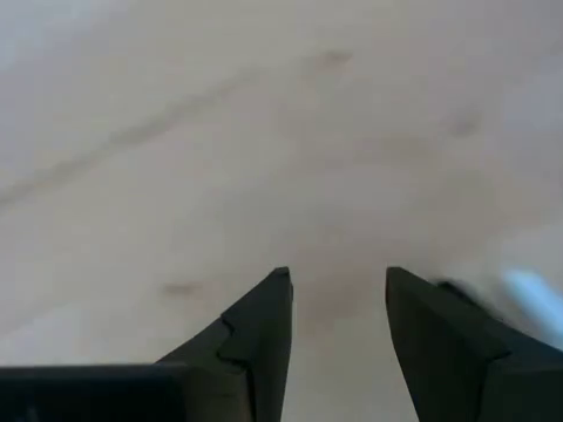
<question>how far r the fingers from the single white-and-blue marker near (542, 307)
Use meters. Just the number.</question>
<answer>0.07</answer>
